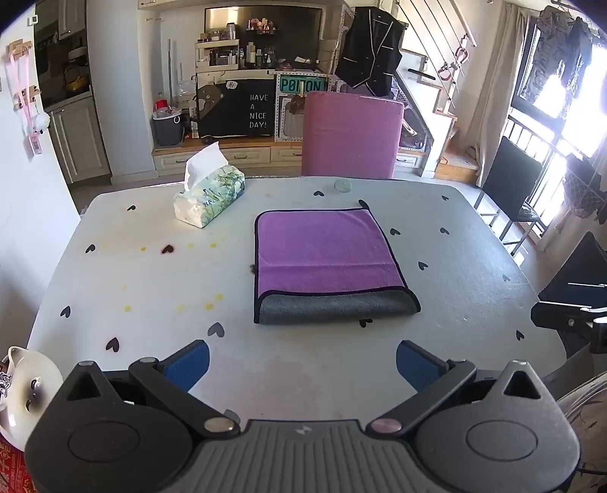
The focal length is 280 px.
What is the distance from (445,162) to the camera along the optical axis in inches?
93.28

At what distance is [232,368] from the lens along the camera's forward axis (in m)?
0.403

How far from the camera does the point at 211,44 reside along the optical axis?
1.440 metres

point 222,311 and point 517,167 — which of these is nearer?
point 222,311

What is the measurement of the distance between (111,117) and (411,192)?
2207 mm

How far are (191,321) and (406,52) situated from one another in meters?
2.298

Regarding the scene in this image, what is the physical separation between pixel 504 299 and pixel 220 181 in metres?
0.720

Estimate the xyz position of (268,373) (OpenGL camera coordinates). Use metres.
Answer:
(-0.051, -0.145, -0.405)

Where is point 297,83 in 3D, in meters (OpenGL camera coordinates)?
(-0.031, 1.407, -1.715)

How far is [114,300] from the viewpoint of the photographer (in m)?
0.454

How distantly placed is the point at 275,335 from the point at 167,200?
1.573 feet

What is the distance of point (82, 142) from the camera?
5.391 ft

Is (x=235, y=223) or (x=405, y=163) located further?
(x=405, y=163)

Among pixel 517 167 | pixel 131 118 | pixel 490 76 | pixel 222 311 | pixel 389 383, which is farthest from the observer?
pixel 490 76

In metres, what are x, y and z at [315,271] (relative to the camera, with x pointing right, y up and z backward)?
(0.026, 0.009, -0.543)

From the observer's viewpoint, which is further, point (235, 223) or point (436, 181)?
point (436, 181)

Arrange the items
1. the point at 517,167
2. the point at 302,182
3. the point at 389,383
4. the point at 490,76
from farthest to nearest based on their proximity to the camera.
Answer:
the point at 490,76
the point at 517,167
the point at 302,182
the point at 389,383

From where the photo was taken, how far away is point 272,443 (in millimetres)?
56

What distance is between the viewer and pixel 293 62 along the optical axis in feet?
6.009

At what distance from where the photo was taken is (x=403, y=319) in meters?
0.490

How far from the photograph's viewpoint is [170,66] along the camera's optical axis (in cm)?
171.2

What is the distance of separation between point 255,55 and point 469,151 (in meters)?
2.488

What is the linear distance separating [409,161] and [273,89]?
4.640ft
